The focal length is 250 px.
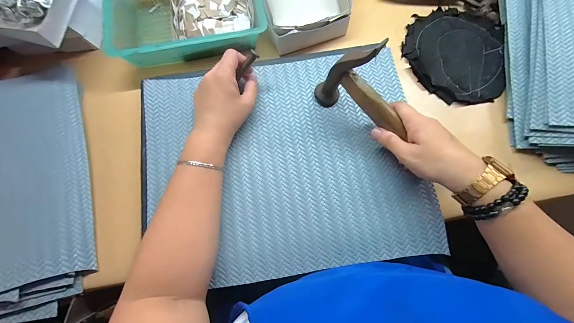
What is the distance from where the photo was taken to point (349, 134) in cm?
36.7

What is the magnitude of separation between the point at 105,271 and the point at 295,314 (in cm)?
29.7

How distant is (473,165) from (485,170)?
1.1 cm

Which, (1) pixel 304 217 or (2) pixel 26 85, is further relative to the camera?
(2) pixel 26 85

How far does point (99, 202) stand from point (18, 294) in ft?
0.44

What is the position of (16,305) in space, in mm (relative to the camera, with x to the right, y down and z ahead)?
(-341, 182, 310)

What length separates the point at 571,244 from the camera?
24.3 centimetres

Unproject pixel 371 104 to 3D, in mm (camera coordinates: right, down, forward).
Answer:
(109, -73, 317)

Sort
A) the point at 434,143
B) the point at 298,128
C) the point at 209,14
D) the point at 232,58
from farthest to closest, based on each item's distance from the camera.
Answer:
the point at 209,14 → the point at 298,128 → the point at 232,58 → the point at 434,143

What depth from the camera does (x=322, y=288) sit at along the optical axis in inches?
8.59

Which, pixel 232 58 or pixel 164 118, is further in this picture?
pixel 164 118

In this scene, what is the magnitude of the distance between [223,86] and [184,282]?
23.5cm

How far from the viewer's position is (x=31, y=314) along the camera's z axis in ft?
1.04

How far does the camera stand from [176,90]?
383mm

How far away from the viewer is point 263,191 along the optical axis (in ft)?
1.12

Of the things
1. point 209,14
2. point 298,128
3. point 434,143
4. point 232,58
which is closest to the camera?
point 434,143

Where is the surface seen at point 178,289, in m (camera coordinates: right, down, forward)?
(-0.113, 0.133, 0.256)

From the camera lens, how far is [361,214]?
0.34 metres

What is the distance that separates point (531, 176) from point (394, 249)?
254 millimetres

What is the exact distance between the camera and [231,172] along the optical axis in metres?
0.35

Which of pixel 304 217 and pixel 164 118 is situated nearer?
pixel 304 217

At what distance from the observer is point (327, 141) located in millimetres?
365

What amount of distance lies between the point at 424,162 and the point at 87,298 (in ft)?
1.58
